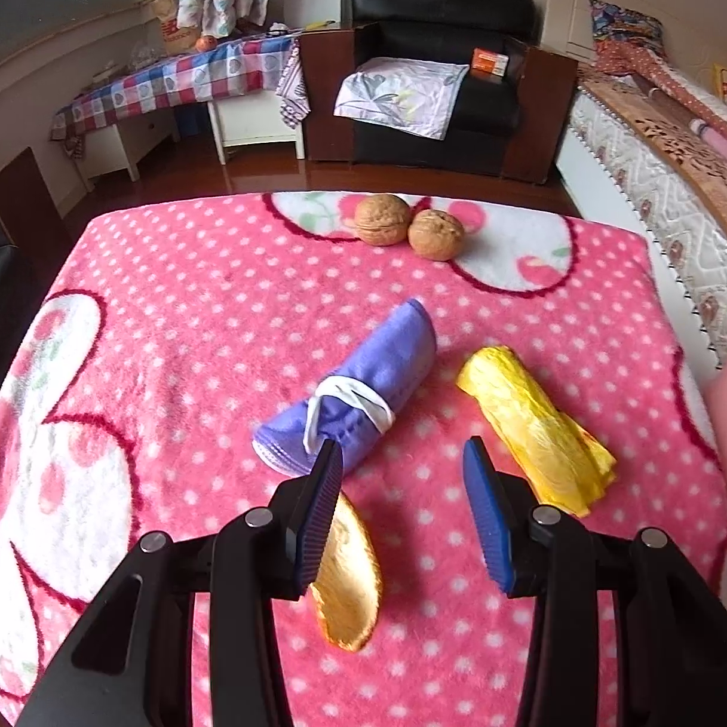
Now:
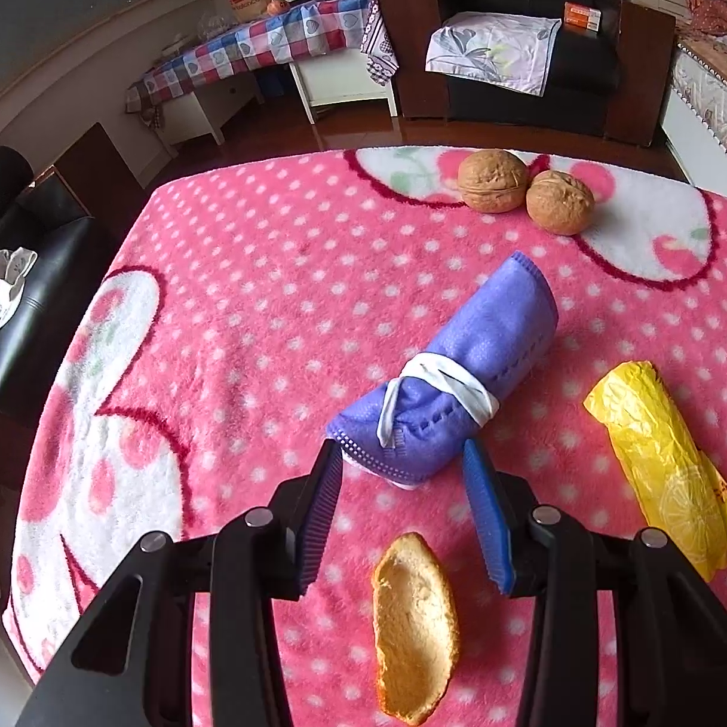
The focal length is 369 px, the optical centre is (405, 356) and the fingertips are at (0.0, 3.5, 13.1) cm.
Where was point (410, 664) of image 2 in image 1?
[342, 603]
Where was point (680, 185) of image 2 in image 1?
[546, 215]
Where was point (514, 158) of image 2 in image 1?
[400, 201]
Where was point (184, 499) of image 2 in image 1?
[132, 486]
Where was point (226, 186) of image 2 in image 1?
[158, 220]
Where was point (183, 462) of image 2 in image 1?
[130, 455]
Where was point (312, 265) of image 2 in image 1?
[235, 289]
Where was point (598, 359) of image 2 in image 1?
[467, 351]
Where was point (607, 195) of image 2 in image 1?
[479, 227]
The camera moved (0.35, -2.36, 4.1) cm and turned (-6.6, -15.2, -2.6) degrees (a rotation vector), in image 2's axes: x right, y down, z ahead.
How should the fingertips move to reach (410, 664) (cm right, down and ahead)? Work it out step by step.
Match in image 1: (342, 603)
Lens distortion: too large to triangulate
Estimated depth ≈ 9.3 cm
Right of the camera ≈ 0.2 cm
Down from the camera ≈ 10.5 cm
Offset = (right, down, depth) − fingertips = (0.2, 10.5, 9.3) − (0.0, 3.5, 13.1) = (0.2, 7.0, -3.8) cm
Would closing now pinch that exact spot? no
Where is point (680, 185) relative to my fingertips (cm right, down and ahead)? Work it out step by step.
Match in image 1: (546, 215)
Lens distortion: too large to triangulate
Estimated depth ≈ 17.1 cm
Right of the camera ≈ 17.9 cm
Down from the camera ≈ -11.1 cm
Offset = (right, down, depth) − fingertips = (17.9, -11.1, 17.1) − (0.0, 3.5, 13.1) = (17.9, -14.6, 4.0) cm
Would closing now pinch that exact spot? no
